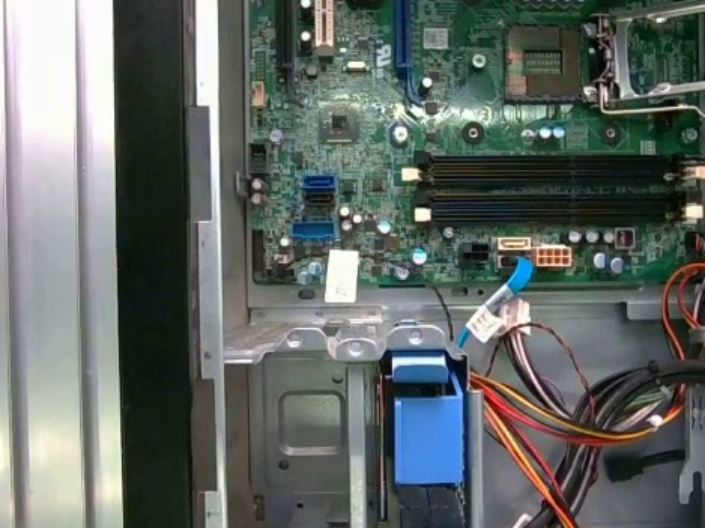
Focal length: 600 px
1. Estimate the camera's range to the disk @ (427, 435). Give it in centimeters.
Close to 17.6 centimeters.
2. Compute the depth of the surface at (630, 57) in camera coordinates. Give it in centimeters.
Roughly 31.3 centimeters from the viewpoint.
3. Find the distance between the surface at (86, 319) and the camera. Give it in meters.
About 0.342 meters from the camera.
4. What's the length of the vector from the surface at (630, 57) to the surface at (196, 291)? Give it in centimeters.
I'd say 26.9 centimeters.
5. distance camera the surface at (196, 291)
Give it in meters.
0.167 meters or so.
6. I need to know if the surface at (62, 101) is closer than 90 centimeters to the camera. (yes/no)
yes
